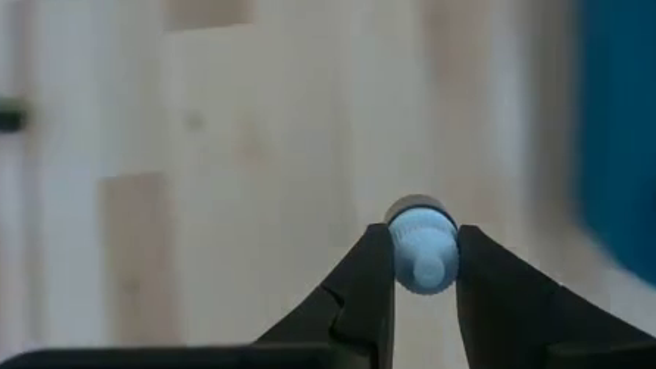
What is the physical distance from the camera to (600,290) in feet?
0.74

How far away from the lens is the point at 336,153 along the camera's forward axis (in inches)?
9.74

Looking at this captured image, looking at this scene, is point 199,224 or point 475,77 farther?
point 199,224

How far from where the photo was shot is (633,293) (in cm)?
22.5

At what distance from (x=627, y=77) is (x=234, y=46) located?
0.662 ft

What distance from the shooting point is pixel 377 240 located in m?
0.10

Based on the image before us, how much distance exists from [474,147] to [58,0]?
9.39 inches

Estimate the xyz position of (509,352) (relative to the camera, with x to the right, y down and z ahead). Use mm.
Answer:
(27, 25, 69)

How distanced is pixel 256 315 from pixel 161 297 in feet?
0.17

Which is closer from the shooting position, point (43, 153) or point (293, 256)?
point (293, 256)

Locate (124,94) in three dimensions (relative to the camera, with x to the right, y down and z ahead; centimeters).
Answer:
(-10.9, -4.9, 26.6)

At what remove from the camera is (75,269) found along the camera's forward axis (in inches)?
10.76

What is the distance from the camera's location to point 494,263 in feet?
0.27

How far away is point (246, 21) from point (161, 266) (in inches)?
5.43

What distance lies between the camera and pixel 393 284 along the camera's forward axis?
0.264 feet

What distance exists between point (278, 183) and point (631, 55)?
0.19 meters

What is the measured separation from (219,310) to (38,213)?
11.3cm

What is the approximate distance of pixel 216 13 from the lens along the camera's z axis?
256 mm

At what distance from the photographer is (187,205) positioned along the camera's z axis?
0.26 metres

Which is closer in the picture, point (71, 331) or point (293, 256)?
point (293, 256)

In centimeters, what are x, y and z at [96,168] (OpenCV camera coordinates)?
(-12.4, -0.9, 27.0)

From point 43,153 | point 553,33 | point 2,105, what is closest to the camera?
point 553,33

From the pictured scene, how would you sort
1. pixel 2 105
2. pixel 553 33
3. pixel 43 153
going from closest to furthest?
pixel 553 33, pixel 2 105, pixel 43 153
